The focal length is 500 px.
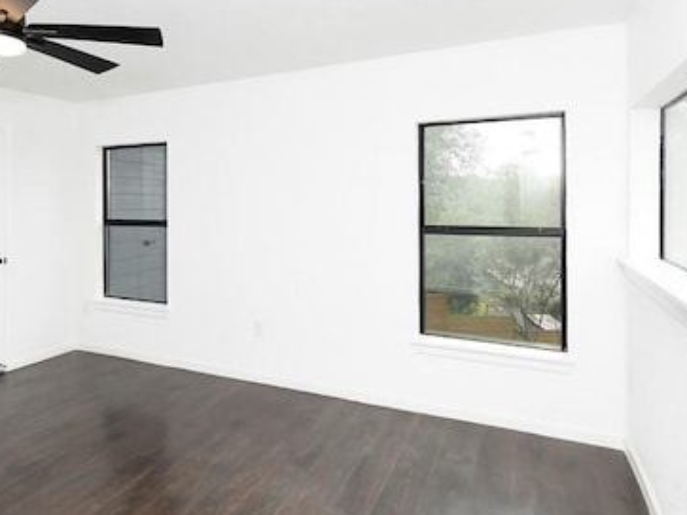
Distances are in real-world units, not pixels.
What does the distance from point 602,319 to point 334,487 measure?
1871mm

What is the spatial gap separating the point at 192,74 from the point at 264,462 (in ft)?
9.36

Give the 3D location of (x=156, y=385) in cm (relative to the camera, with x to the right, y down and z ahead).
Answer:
(-155, 103, 404)

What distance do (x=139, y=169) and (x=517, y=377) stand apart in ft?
12.4

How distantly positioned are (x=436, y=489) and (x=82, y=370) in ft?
10.4

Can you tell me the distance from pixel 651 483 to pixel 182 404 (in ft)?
9.18

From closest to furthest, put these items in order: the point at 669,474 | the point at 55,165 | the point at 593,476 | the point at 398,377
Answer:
the point at 669,474, the point at 593,476, the point at 398,377, the point at 55,165

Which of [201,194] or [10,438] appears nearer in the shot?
[10,438]

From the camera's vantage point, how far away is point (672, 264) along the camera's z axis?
2753mm

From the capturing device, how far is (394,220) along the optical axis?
366cm

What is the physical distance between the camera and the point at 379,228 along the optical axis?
3.70m

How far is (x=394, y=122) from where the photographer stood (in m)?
3.58

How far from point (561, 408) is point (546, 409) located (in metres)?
0.09

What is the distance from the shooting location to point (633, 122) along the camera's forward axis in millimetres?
2928

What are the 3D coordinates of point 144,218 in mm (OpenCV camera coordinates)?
(-2003, -393, 4744)

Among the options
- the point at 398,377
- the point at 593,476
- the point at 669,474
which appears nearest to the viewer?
the point at 669,474

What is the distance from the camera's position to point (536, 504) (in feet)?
8.90

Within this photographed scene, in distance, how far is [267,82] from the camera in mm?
3897

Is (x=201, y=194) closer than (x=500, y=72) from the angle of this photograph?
No

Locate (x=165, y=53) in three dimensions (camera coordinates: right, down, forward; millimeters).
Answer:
(-1244, -1415, 3198)

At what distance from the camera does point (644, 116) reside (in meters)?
2.90

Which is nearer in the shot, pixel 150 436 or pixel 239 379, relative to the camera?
pixel 150 436

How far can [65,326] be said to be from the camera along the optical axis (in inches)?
188
